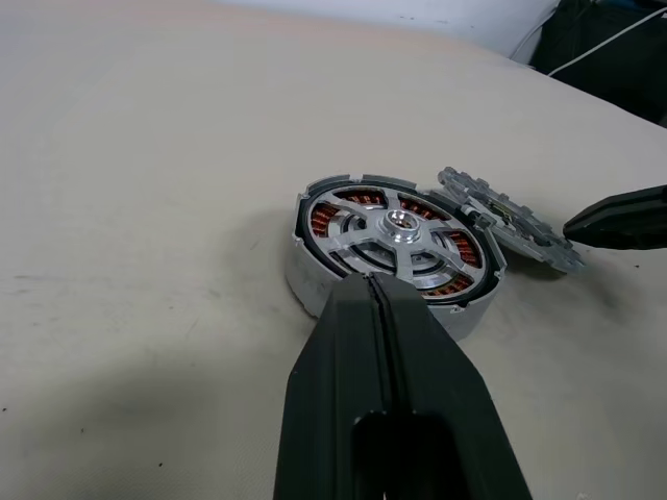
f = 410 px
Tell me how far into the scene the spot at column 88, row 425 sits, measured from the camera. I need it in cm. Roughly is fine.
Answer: It's about 12cm away.
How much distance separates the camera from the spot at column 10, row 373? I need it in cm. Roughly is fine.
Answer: That's 12cm.
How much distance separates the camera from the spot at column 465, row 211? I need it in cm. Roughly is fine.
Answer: Estimated at 20cm.
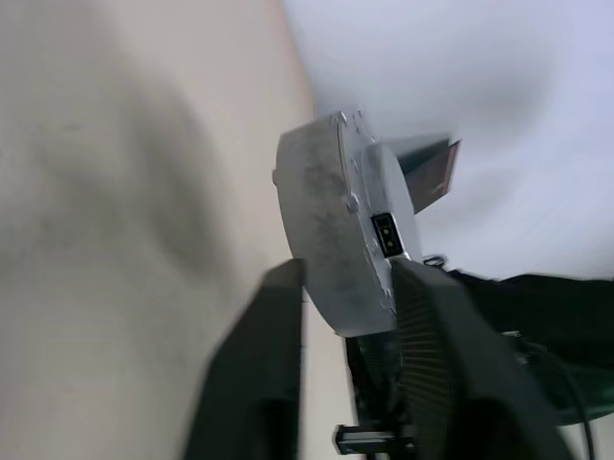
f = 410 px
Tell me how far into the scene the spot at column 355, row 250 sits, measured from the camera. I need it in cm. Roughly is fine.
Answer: It's about 10cm away.
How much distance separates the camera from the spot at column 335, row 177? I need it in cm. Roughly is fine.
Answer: That's 10cm.
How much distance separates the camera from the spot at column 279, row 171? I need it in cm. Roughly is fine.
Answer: Estimated at 11cm.
